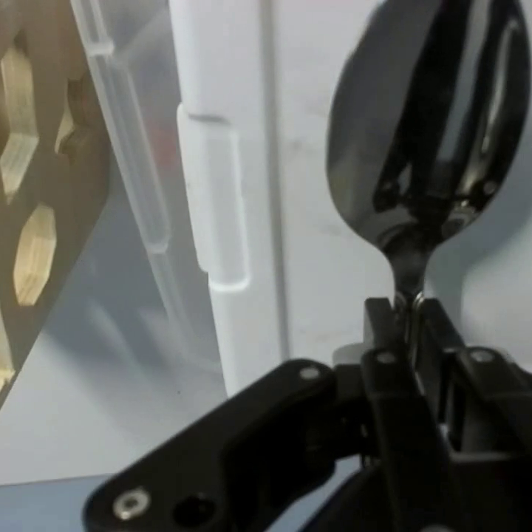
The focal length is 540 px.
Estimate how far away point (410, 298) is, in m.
0.17
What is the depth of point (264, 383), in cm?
11.6
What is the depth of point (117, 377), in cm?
40.3
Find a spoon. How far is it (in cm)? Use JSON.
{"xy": [432, 91], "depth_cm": 13.8}
